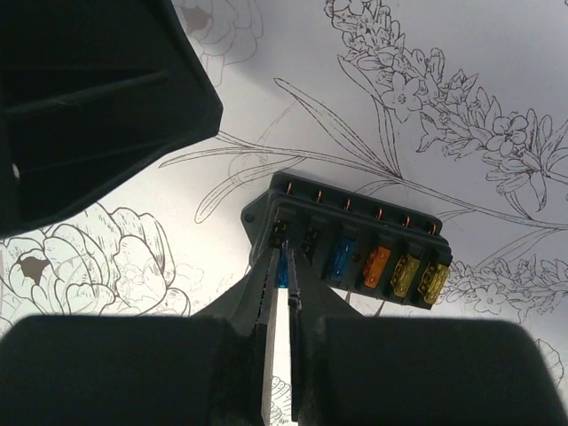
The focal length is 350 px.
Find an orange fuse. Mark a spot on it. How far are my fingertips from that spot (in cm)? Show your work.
Where the fingertips would meet: at (273, 257), depth ≈ 14.9 cm
Orange fuse: at (377, 259), depth ≈ 15.8 cm
Forward = object depth - fingertip depth = 15.8 - 14.9 = 0.9 cm
Right of the fingertips ≈ 4.7 cm
Down from the fingertips ≈ 0.2 cm
Distance = sqrt(forward^2 + right^2 + down^2) = sqrt(0.9^2 + 4.7^2 + 0.2^2) = 4.8 cm
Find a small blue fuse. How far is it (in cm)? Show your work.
Pixel: (343, 248)
Edges: (333, 280), (347, 237)
Size in the image = sqrt((347 - 333)^2 + (280 - 237)^2) = 45 px
Actual size ≈ 2.0 cm
Distance from the camera = focal length * actual size / size in the image = 350 * 2.0 / 45 = 15.6 cm
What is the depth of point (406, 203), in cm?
19.0
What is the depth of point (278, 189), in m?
0.17
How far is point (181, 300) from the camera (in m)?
0.20
